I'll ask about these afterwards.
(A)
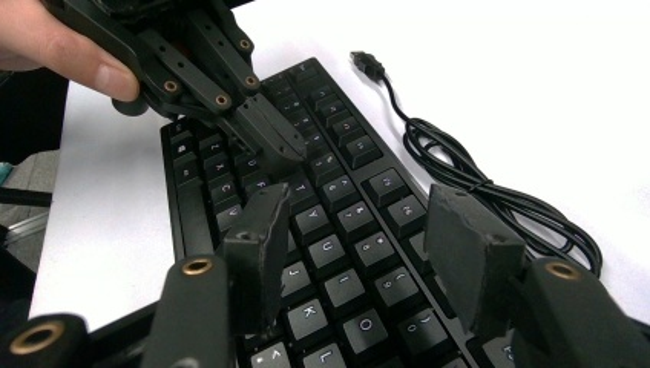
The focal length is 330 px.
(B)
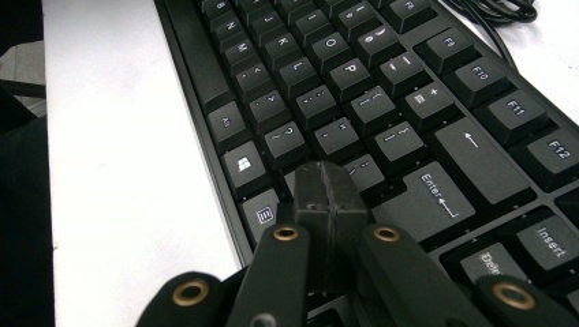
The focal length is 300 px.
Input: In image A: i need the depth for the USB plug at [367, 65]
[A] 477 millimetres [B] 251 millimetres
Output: [B] 251 millimetres
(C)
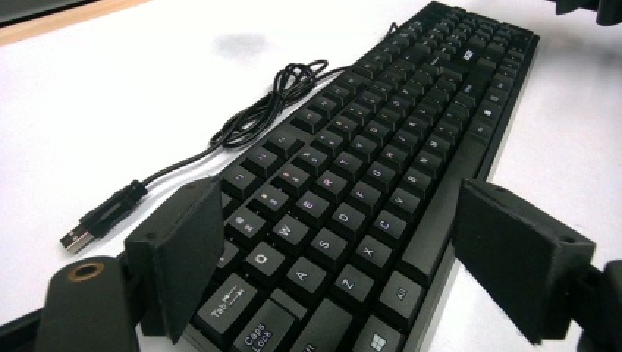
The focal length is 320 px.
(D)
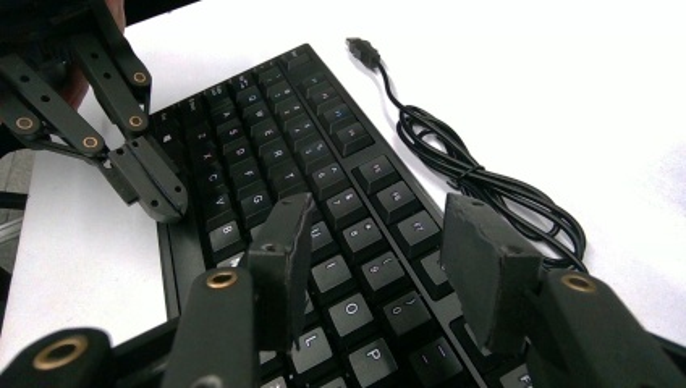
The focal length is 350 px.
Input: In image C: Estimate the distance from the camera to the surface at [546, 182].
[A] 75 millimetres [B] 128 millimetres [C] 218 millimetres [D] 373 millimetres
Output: [C] 218 millimetres
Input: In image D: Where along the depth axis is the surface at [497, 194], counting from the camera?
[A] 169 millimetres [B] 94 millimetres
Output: [A] 169 millimetres
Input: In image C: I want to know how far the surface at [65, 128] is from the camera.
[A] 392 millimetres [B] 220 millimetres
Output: [B] 220 millimetres
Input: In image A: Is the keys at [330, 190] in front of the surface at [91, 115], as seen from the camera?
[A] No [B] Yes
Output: [B] Yes
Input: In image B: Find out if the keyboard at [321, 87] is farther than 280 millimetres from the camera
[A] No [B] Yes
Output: [A] No
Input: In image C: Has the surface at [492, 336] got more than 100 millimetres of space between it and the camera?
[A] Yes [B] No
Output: [A] Yes
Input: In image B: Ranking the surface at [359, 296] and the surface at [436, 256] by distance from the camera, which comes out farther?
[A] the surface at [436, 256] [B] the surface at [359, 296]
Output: [A] the surface at [436, 256]
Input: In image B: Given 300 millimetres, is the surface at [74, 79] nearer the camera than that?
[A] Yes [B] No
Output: [A] Yes
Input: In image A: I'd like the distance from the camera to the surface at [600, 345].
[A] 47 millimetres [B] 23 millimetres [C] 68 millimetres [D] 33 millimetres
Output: [A] 47 millimetres
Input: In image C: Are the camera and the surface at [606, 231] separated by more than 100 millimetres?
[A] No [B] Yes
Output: [B] Yes
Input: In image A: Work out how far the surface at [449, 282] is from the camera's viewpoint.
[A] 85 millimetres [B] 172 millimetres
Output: [A] 85 millimetres
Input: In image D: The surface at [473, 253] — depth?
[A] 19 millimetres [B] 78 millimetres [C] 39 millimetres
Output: [B] 78 millimetres
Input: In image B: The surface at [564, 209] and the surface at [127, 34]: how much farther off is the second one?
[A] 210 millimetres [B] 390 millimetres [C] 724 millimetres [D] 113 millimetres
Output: [D] 113 millimetres
